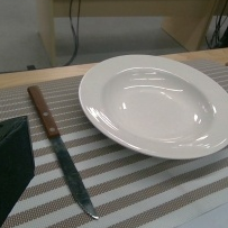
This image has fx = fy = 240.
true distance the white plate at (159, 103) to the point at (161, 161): 4 inches.
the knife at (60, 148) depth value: 11 inches.
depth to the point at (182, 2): 64 inches.
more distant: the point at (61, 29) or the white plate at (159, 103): The point at (61, 29).
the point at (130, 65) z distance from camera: 15 inches.
